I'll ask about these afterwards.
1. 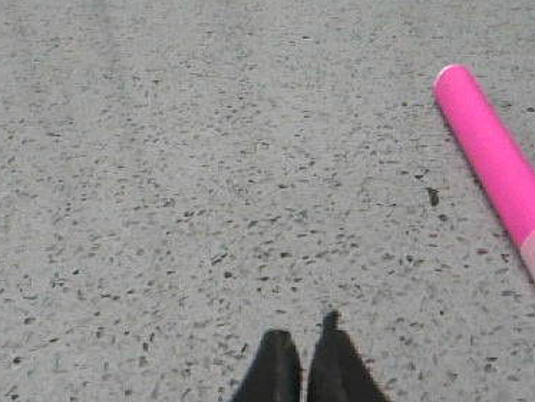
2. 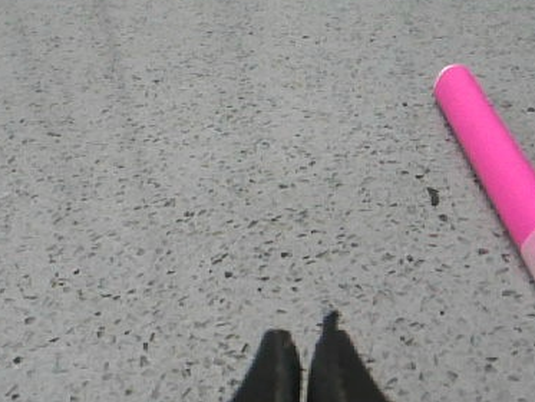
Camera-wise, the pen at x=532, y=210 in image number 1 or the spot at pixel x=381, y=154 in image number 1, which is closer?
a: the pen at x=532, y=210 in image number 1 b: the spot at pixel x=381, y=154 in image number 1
a
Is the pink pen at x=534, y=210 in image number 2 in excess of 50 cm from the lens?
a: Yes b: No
b
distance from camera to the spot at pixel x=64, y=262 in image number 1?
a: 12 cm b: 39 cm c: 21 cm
c
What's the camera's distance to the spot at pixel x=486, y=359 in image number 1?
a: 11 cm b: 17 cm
b
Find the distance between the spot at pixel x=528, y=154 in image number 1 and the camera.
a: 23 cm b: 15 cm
a
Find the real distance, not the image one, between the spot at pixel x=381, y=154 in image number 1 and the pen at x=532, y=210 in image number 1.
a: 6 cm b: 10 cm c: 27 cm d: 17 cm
a
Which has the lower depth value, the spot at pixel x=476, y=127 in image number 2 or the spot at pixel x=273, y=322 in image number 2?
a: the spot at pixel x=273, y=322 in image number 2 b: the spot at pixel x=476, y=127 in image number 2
a
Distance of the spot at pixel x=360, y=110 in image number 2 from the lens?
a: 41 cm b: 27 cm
b
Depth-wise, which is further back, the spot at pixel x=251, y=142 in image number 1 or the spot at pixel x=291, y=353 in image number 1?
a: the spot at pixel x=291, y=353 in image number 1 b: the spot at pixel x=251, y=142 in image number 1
b
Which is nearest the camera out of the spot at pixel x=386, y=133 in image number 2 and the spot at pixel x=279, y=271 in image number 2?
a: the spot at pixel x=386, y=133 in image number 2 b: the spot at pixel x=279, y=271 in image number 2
b
